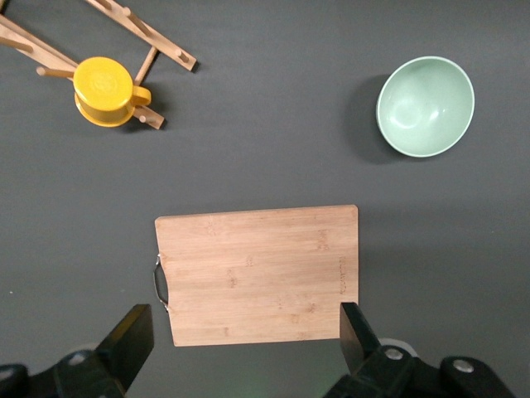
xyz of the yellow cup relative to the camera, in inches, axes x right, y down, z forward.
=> [-7.7, -5.2, 15.5]
